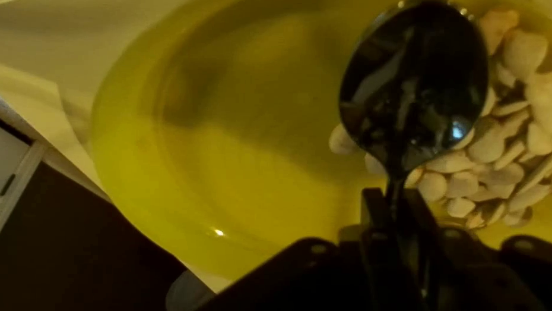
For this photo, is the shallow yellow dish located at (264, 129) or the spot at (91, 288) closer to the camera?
The shallow yellow dish located at (264, 129).
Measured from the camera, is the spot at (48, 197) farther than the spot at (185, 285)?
Yes.
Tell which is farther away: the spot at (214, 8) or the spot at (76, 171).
The spot at (76, 171).
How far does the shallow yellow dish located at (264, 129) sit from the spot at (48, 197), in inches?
84.9 inches.
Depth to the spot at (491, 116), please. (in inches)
5.5 inches.
